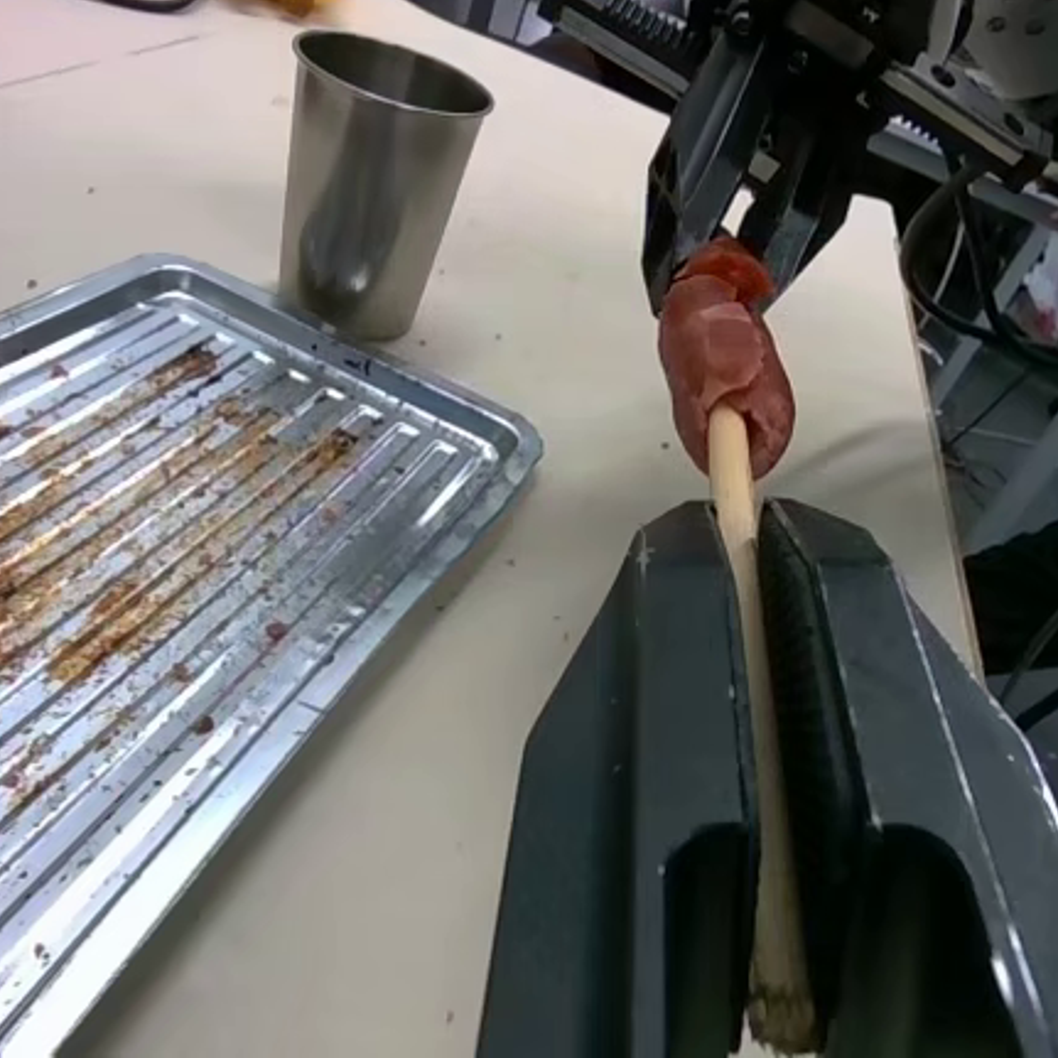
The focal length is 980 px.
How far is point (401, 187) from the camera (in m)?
0.304
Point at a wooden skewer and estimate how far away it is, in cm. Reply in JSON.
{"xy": [781, 1015], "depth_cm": 6.6}
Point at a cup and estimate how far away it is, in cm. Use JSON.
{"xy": [389, 119], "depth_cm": 28.6}
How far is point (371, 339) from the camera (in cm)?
33.7
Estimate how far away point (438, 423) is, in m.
0.301
